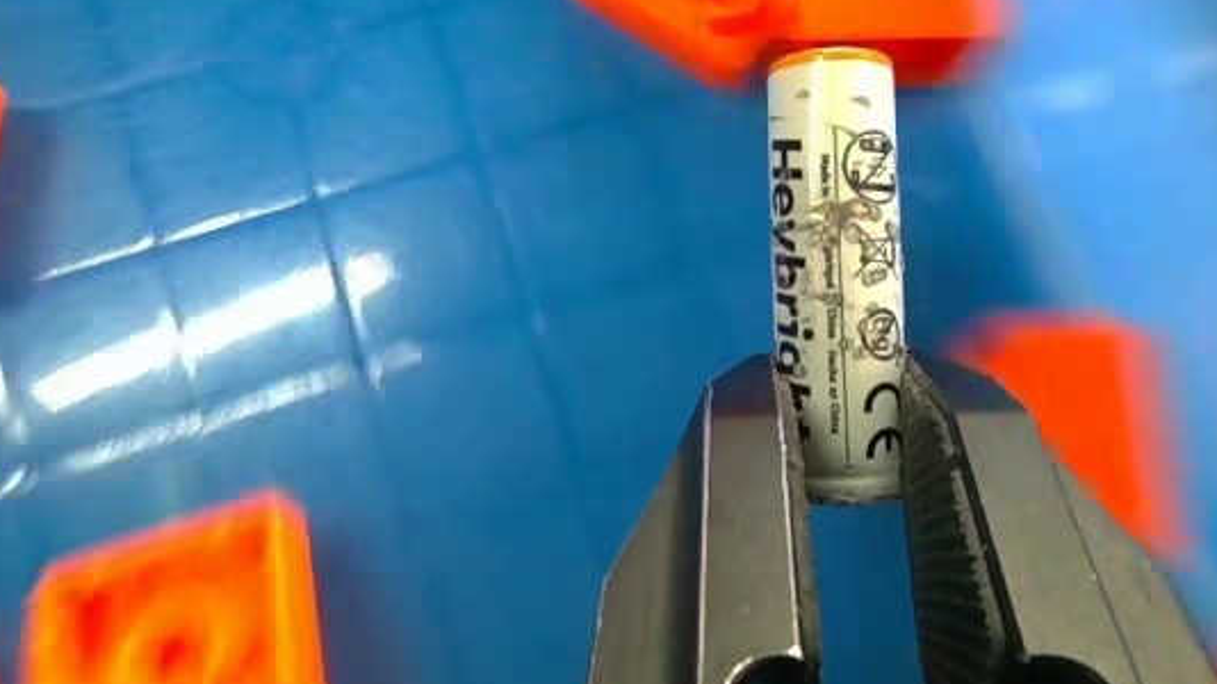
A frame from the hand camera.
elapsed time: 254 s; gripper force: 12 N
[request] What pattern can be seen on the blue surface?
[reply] It has a grid of lines, like square tiles or creases.
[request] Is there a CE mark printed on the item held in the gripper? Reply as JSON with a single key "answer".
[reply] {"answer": "yes"}
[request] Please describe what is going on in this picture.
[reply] A dark two-jawed gripper is holding a white cylindrical battery with black printing on it. Below it is a shiny blue surface with several bright orange objects around, most of them blurry.
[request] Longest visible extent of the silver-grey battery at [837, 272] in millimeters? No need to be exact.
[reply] Somewhere around 48 millimeters.
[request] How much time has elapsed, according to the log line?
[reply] 254 s
